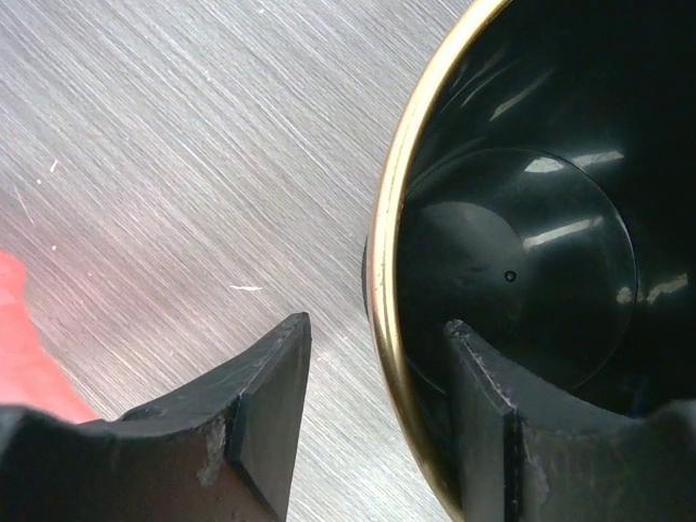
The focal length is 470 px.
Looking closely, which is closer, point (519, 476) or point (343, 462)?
point (519, 476)

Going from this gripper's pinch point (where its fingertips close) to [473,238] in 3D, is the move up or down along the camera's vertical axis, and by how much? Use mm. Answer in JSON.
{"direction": "up", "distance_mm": 34}

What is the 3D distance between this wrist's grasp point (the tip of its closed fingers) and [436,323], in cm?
15.7

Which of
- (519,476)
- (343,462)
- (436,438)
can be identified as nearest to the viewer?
(519,476)

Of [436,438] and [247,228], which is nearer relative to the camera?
[436,438]

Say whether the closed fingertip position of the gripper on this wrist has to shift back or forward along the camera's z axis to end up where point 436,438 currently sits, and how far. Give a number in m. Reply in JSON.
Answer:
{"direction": "back", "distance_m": 0.029}

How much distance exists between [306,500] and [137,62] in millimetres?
388

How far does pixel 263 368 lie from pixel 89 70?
0.407 metres

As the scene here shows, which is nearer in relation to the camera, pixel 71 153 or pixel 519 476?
pixel 519 476

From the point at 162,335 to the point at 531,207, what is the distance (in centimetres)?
30.2

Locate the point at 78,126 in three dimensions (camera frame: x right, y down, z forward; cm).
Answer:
(-22.1, -11.1, 40.4)

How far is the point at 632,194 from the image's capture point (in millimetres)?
261

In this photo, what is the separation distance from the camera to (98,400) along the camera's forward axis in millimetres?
395

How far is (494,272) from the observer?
30.2 centimetres

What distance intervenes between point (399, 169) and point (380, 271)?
0.027 metres

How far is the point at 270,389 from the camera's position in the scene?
96mm

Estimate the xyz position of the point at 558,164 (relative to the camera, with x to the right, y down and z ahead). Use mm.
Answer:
(128, -58, 276)

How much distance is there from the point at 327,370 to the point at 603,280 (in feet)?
0.719

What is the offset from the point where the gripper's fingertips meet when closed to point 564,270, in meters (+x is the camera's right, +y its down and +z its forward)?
(0.129, -0.014, 0.139)

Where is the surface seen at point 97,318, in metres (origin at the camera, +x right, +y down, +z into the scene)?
(-0.203, 0.047, 0.397)

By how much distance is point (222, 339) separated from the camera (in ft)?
1.287

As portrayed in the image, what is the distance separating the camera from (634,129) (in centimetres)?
22.9

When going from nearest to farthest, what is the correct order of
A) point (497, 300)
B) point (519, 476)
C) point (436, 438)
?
point (519, 476), point (436, 438), point (497, 300)

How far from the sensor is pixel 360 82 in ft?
1.299

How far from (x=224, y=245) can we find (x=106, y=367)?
0.452 ft

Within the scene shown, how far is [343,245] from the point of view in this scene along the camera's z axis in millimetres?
391

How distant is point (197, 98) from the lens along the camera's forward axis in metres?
0.401
